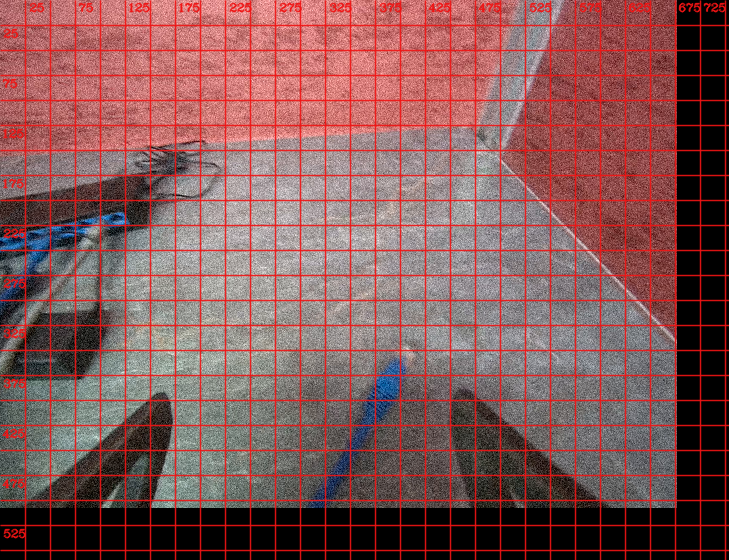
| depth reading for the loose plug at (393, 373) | 17.3 centimeters |
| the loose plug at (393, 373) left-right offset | 5.4 centimeters to the right |
